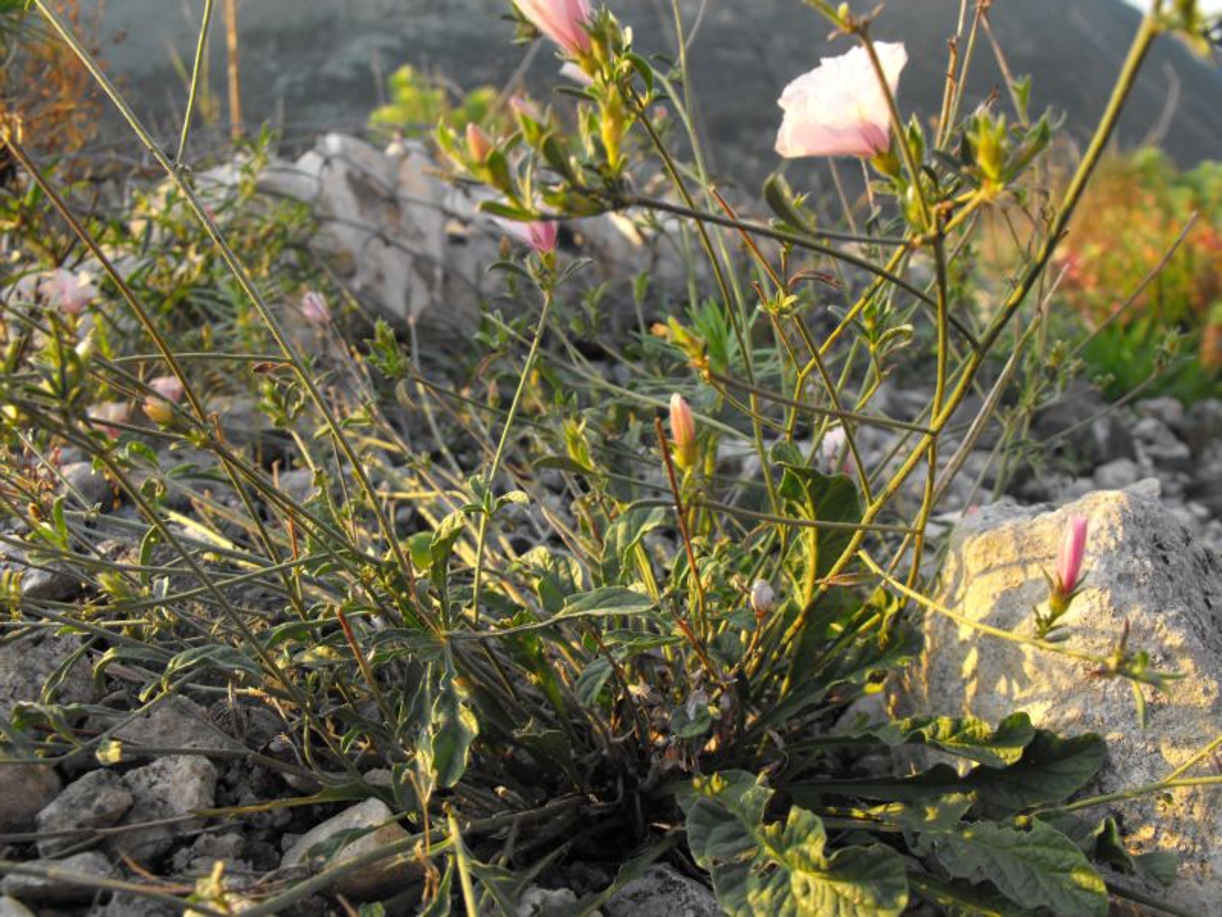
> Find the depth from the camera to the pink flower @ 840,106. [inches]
18.6 inches.
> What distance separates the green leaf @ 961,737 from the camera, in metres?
0.595 metres.
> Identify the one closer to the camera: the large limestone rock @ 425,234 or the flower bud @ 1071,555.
The flower bud.
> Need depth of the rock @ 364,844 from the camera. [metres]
0.556 metres.
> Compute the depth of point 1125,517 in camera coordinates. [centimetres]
62.9 centimetres.
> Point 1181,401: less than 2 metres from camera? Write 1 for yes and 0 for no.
1
